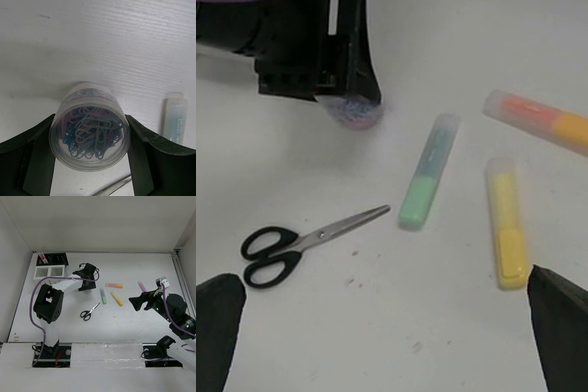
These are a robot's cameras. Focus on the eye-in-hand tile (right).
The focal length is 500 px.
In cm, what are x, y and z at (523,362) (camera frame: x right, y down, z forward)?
(9.8, 12.4, 36.5)

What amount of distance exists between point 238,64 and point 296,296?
346 mm

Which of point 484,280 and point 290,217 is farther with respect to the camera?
point 290,217

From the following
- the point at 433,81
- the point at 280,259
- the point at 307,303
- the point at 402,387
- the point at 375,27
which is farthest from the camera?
the point at 375,27

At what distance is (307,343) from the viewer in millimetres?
436

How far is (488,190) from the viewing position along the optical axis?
1.448 ft

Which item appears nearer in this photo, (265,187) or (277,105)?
(265,187)

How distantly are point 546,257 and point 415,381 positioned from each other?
144mm

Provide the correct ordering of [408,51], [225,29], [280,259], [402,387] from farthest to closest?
1. [408,51]
2. [280,259]
3. [402,387]
4. [225,29]

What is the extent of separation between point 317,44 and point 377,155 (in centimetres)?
14.3

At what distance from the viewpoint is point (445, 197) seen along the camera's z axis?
0.455 metres

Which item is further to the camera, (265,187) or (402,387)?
(265,187)

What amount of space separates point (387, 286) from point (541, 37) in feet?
0.953

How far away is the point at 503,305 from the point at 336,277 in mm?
155

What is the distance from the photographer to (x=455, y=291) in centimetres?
41.0

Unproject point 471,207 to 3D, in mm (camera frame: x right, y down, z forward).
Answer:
(70, 11, 441)

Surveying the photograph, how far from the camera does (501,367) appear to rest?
1.211ft

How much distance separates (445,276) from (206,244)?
26.9cm

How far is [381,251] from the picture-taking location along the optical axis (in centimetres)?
45.3

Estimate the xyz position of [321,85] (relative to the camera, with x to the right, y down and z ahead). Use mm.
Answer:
(-56, -88, 405)

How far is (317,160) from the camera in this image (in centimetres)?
53.2

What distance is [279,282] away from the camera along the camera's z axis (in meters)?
0.475

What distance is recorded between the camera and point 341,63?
15.92 inches
